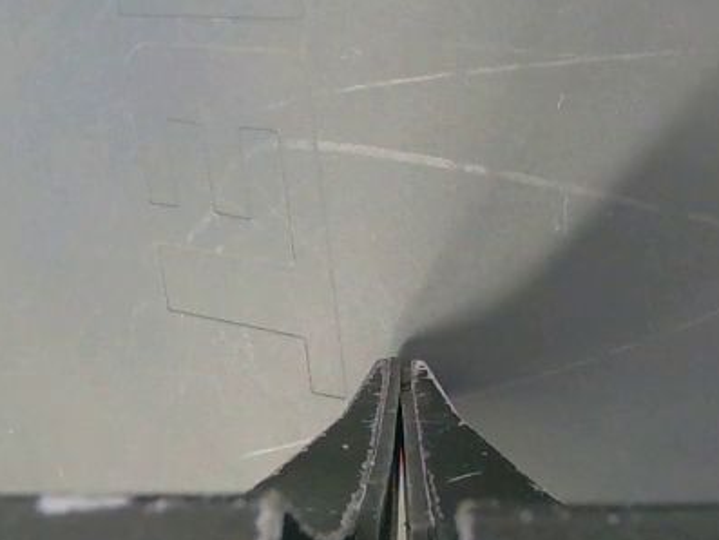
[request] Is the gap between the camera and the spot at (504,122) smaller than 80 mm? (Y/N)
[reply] N
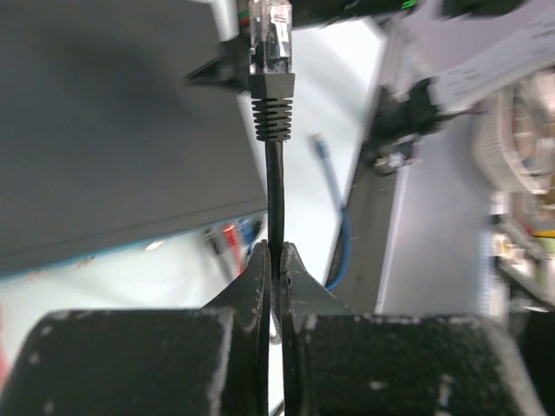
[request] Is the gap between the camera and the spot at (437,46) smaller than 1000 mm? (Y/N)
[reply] Y
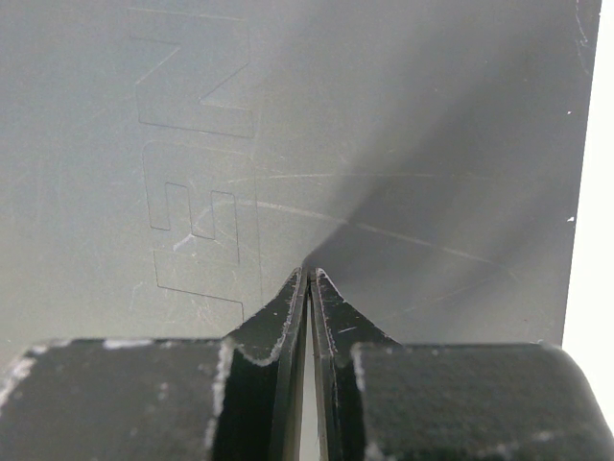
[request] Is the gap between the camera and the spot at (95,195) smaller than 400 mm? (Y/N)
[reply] Y
